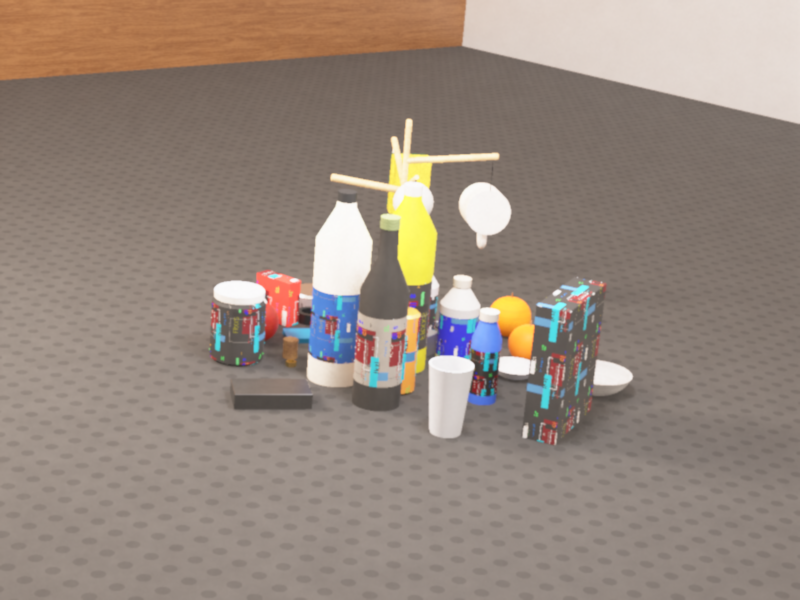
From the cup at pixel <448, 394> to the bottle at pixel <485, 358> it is 0.16 m.
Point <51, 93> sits 4.47 m from the camera.
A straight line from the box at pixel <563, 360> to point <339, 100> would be 2.59 m long.
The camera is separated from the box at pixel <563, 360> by 2.26 m.
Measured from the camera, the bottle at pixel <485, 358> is 2.41 m away.
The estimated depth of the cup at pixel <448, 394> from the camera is 2.27 m.
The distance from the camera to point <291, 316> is 2.71 m.
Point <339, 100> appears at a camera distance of 4.72 m.
